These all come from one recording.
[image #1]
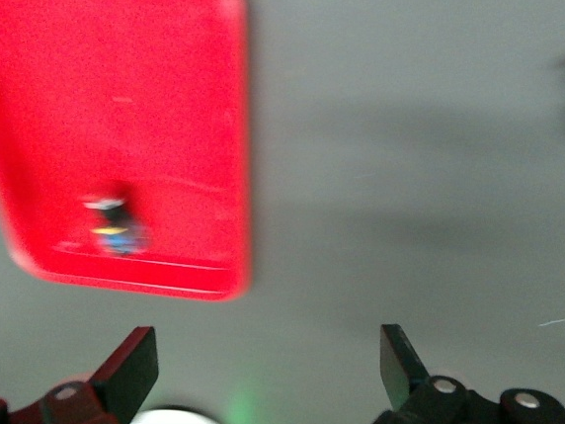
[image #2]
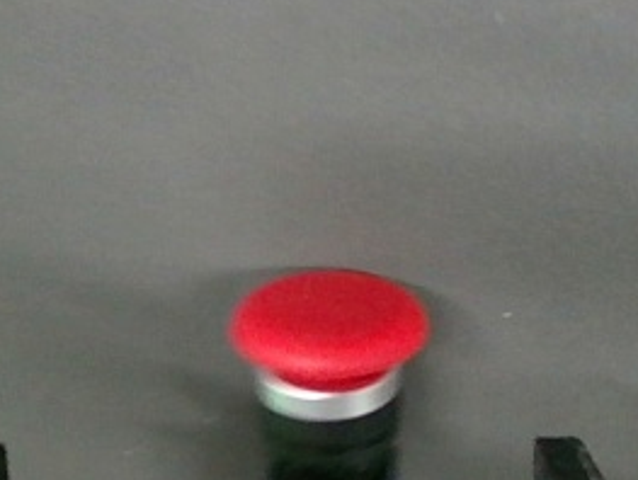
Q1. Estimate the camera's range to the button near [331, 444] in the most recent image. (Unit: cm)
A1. I'd estimate 19.7 cm.

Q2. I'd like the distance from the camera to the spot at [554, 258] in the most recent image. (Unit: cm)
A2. Estimated at 20.6 cm.

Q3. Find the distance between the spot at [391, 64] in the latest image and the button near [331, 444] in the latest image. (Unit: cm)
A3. My estimate is 7.9 cm.

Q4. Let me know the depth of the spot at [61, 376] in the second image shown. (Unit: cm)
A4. Roughly 23.1 cm.

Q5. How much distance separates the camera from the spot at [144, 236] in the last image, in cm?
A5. About 21.5 cm from the camera.

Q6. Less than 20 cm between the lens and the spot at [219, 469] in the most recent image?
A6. No

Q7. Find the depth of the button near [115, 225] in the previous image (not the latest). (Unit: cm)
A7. Approximately 40.7 cm.

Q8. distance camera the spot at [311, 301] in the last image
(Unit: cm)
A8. About 20.0 cm from the camera.

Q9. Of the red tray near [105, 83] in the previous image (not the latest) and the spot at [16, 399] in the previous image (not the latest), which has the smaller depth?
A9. The red tray near [105, 83] in the previous image (not the latest) is closer.

